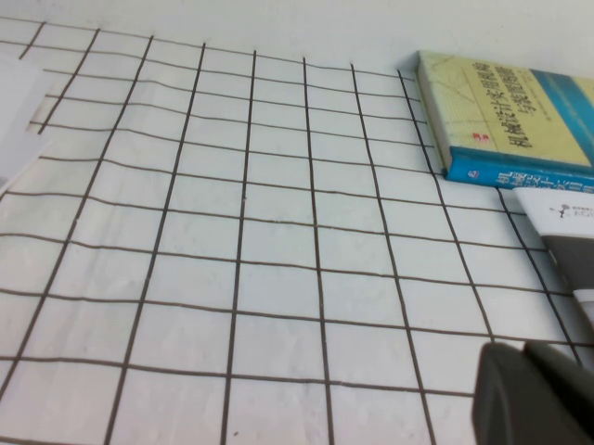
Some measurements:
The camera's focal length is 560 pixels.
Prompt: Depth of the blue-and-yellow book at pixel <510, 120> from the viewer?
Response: The depth is 49.2 cm.

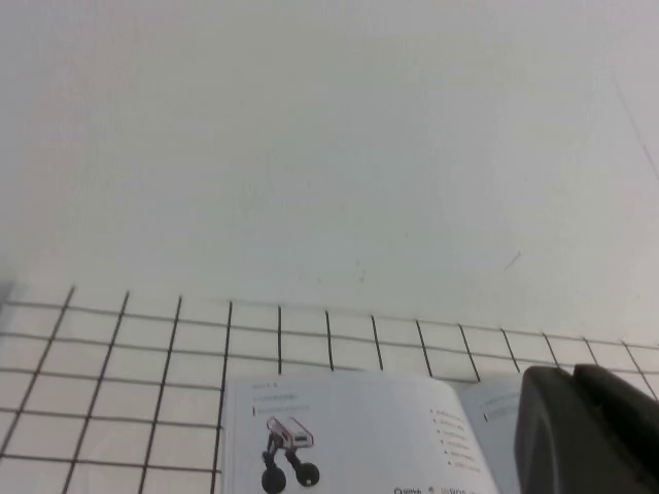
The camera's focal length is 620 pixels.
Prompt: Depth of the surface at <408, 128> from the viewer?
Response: The depth is 53.3 cm.

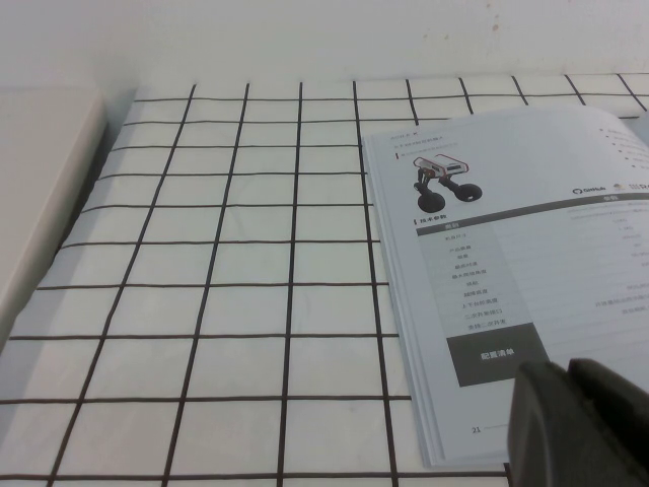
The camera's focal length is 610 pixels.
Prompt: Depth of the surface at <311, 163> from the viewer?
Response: The depth is 45.6 cm.

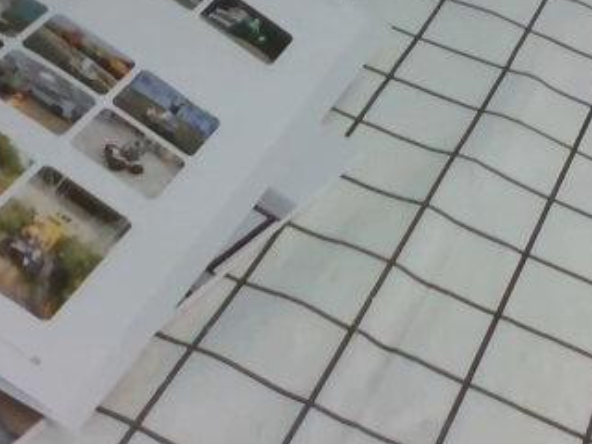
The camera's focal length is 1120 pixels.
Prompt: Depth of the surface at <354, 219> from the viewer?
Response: The depth is 47.6 cm.

